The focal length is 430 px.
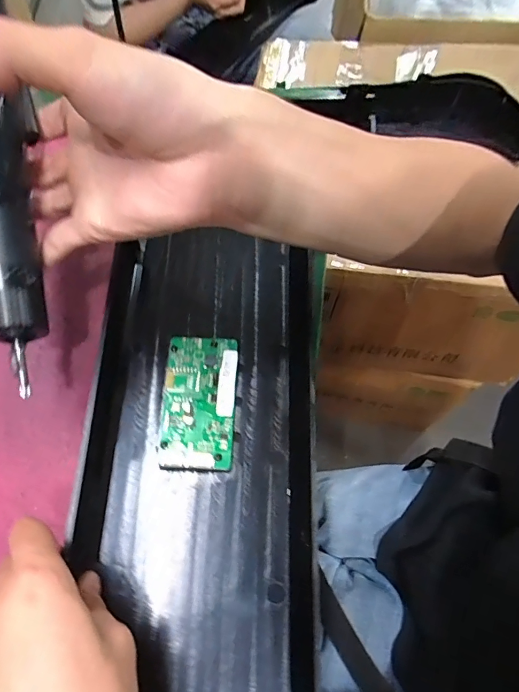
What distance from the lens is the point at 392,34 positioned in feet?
3.101

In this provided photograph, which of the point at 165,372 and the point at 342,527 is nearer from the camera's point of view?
the point at 165,372

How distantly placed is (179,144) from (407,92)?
0.759 m

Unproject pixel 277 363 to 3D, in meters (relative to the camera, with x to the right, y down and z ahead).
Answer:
(0.010, 0.018, 0.314)

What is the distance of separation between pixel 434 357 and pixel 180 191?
2.441ft

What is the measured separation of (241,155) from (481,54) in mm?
938

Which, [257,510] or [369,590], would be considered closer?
[257,510]

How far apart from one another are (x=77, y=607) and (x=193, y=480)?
0.117 metres

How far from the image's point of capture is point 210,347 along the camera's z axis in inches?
12.23

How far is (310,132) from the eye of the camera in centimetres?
22.3

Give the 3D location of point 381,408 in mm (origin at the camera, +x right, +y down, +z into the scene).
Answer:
(277, 168, 1059)

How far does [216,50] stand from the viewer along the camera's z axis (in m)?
1.198

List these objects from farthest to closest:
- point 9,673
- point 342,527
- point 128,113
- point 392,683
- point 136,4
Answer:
point 136,4
point 342,527
point 392,683
point 128,113
point 9,673

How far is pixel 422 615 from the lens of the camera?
0.341 metres

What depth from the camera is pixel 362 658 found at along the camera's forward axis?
349 mm

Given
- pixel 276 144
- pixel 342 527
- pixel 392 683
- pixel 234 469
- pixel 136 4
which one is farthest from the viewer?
pixel 136 4

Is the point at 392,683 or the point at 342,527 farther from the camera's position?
the point at 342,527

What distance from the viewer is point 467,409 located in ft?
3.187

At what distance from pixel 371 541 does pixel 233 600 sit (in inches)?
8.88

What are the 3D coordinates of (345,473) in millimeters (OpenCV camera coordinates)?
(93, 153, 491)

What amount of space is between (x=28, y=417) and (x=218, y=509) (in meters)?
0.150

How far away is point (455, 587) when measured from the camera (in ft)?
1.057

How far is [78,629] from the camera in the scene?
148 millimetres
